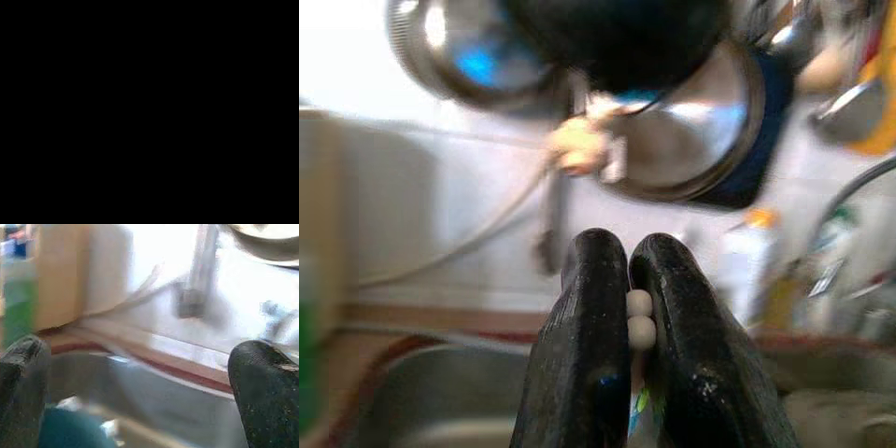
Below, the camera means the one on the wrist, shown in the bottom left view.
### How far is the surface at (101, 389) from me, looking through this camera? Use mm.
Approximately 685 millimetres

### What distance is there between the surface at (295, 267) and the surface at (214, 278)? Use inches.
Approximately 5.4 inches

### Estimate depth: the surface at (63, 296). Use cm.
Approximately 70.8 centimetres

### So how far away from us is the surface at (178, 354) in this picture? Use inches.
Approximately 27.2 inches

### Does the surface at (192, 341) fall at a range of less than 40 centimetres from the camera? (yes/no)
No

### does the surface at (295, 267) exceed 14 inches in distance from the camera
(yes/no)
Yes

